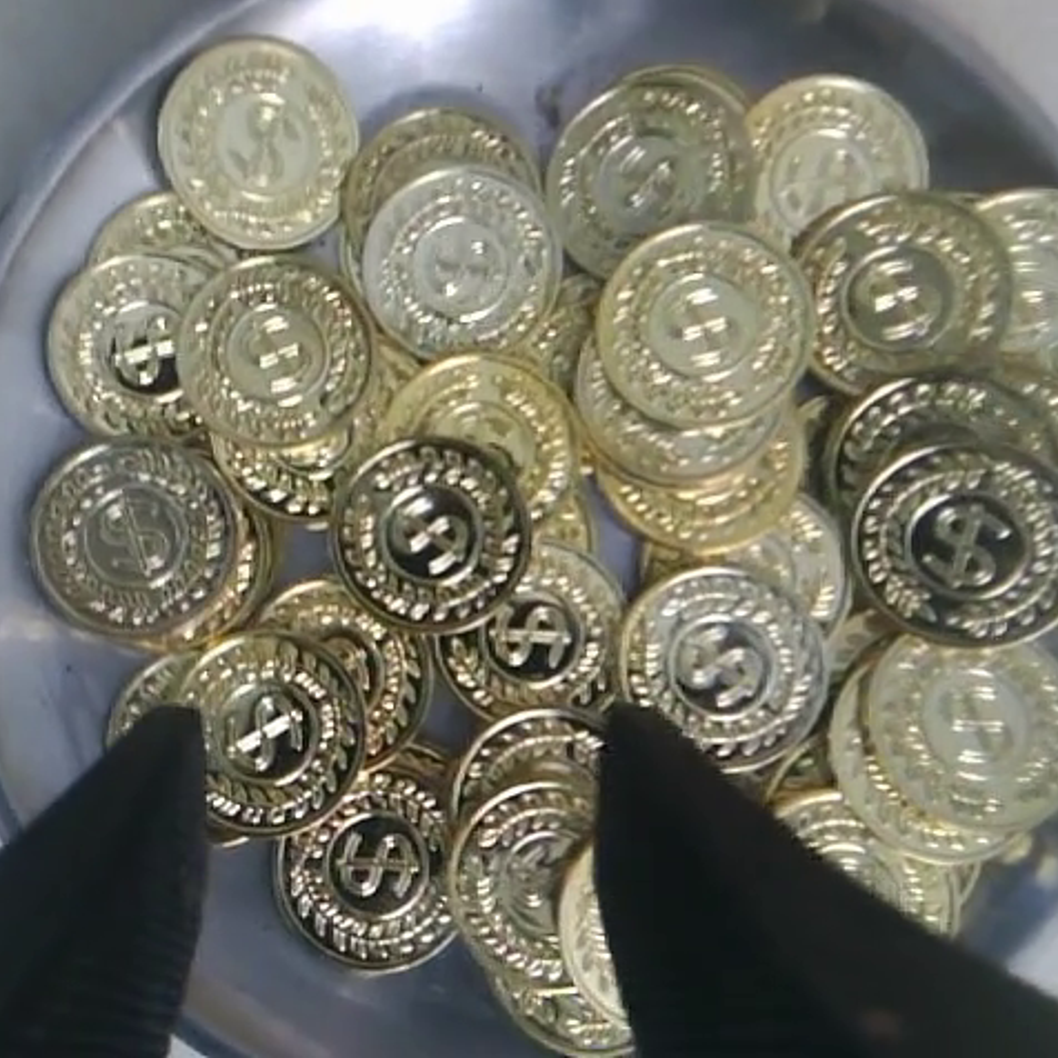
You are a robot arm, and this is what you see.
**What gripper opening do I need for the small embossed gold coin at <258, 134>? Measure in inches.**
1.3 in.

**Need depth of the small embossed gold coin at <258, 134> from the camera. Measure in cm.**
18.8 cm.

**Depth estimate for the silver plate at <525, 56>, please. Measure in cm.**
19.4 cm.

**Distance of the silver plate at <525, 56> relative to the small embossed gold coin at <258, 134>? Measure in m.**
0.049 m.

